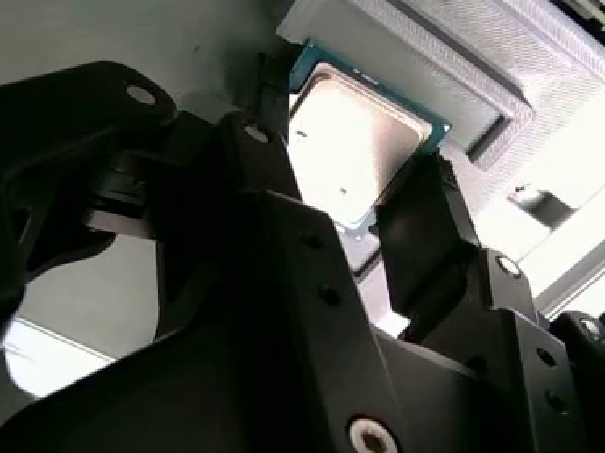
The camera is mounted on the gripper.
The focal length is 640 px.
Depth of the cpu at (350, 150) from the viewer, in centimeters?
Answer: Looking through the camera, the cpu at (350, 150) is about 15 cm away.
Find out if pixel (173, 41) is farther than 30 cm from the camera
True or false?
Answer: False
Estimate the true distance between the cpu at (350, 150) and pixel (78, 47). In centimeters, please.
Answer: Measured point to point, the cpu at (350, 150) and pixel (78, 47) are 7 cm apart.
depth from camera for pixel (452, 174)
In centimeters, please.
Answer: Relative to the camera, pixel (452, 174) sits at a depth of 15 cm.
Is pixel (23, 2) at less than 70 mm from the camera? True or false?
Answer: False
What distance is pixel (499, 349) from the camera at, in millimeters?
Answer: From where the picture was taken, pixel (499, 349) is about 101 mm away.
